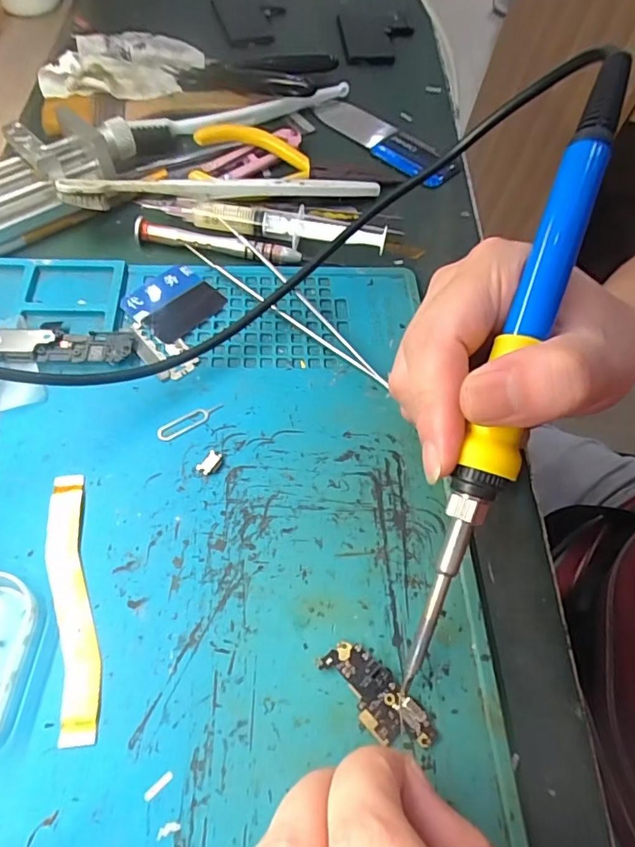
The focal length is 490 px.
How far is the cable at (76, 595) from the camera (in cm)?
18.8
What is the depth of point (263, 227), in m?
0.276
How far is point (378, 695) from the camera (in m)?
0.172
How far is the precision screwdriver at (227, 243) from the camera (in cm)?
27.6
